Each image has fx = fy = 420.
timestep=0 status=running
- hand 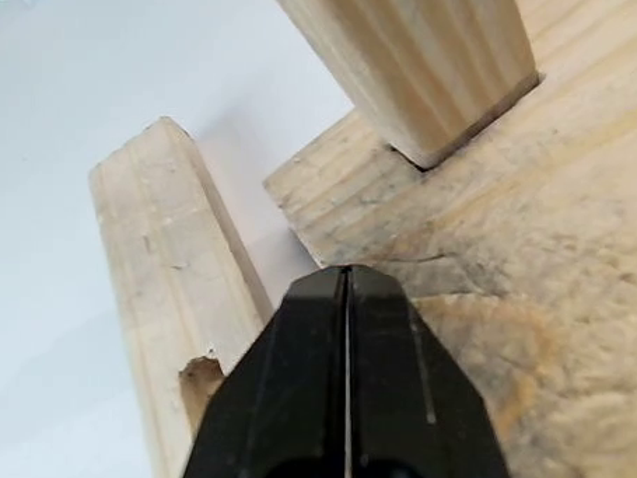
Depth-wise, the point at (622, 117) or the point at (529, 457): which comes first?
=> The point at (529, 457).
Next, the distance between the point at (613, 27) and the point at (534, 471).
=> Approximately 0.111 metres.
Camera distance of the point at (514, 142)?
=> Approximately 0.104 metres.
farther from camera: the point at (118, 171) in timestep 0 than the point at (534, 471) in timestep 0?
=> Yes.
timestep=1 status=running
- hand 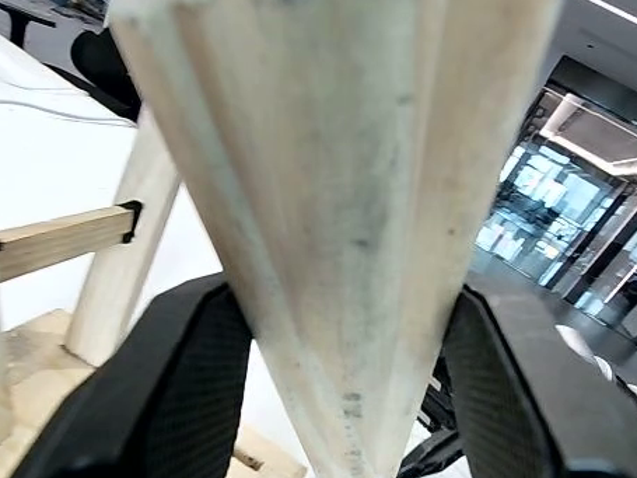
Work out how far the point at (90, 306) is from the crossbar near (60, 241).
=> Approximately 0.077 metres.
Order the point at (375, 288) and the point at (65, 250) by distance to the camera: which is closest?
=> The point at (375, 288).
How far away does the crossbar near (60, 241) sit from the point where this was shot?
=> Approximately 0.237 metres.
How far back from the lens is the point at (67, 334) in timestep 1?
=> Approximately 0.308 metres.
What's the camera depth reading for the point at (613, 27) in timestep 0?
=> Approximately 0.109 metres.
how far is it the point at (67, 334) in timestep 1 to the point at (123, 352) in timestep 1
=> Approximately 0.290 metres.
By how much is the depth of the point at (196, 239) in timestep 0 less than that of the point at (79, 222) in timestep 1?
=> 0.114 metres.
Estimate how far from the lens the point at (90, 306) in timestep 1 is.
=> Approximately 0.297 metres.
